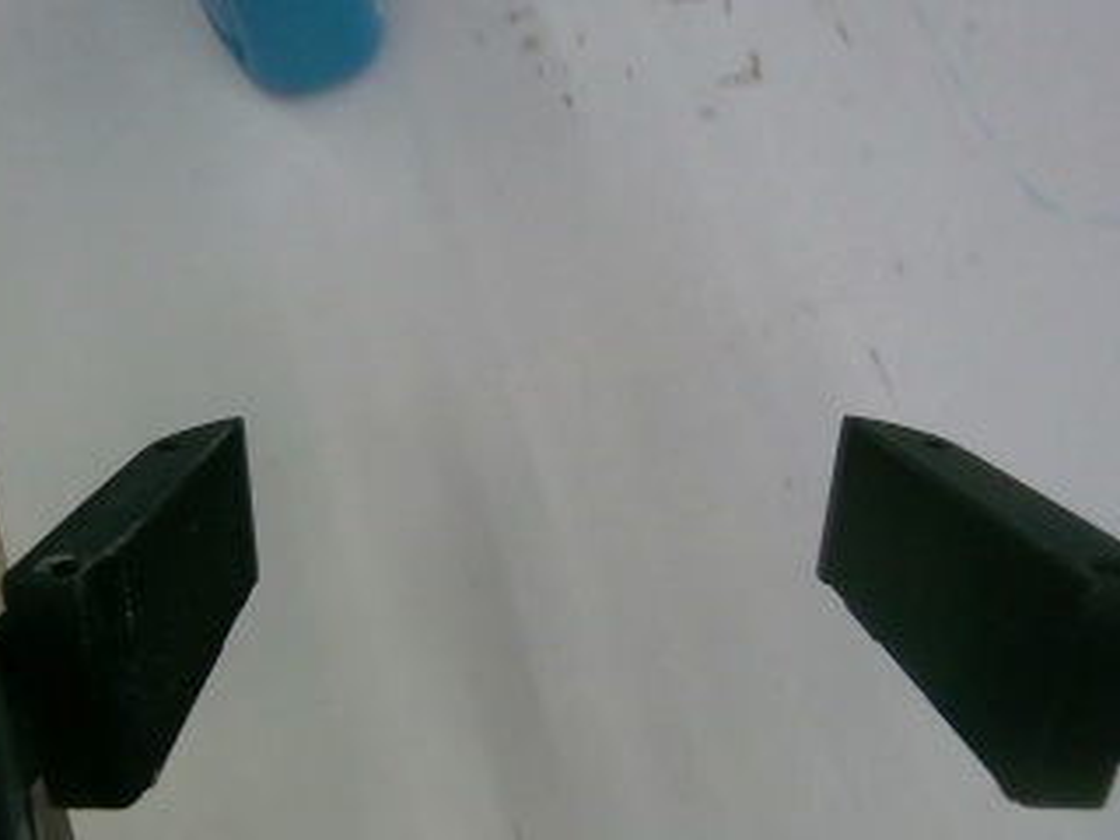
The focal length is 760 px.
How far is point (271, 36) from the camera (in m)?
0.202
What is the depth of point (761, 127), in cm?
22.3
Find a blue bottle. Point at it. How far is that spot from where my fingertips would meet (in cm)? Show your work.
Where the fingertips would meet: pixel (528, 463), depth ≈ 11.2 cm
Blue bottle: pixel (302, 43), depth ≈ 20.6 cm
Forward = object depth - fingertip depth = 20.6 - 11.2 = 9.4 cm
Right of the fingertips ≈ -5.4 cm
Down from the fingertips ≈ -10.9 cm
Distance = √(forward² + right² + down²) = √(9.4² + (-5.4)² + (-10.9)²) = 15.4 cm
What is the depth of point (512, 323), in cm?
21.1
